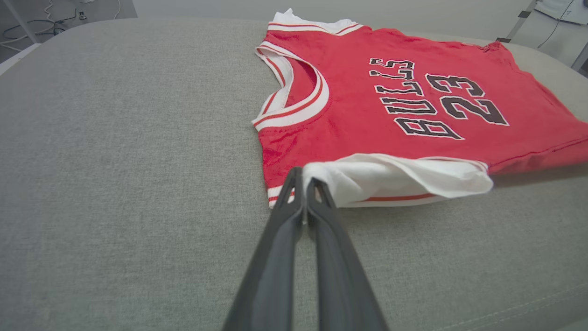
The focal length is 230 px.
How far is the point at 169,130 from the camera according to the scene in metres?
0.206

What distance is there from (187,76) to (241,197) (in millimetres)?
167

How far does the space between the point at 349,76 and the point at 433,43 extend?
208 millimetres

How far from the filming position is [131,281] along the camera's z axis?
14.3cm

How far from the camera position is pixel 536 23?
2.347ft

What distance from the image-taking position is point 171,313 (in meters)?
0.138

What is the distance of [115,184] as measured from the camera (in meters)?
0.172

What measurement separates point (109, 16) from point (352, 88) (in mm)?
1629

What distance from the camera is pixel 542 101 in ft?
0.994

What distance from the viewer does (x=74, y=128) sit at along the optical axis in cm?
19.8

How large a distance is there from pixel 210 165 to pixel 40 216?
0.121 meters

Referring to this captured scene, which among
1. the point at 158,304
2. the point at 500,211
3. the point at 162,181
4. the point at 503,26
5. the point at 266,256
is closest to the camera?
the point at 266,256

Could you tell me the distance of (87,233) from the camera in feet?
0.498

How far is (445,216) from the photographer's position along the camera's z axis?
0.191 m

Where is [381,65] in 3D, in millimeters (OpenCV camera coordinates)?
(118, -136, 302)

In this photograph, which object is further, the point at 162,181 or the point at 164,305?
the point at 162,181

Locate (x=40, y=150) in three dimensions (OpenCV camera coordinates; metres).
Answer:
(-0.213, -0.012, 0.181)

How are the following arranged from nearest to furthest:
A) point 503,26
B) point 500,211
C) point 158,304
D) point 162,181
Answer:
point 158,304 → point 162,181 → point 500,211 → point 503,26

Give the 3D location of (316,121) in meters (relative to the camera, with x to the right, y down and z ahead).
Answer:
(0.022, -0.044, 0.221)

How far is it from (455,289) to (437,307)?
21mm

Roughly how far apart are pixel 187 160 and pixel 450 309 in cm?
22.9

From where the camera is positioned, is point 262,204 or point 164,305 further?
point 262,204

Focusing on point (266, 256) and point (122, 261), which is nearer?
point (266, 256)
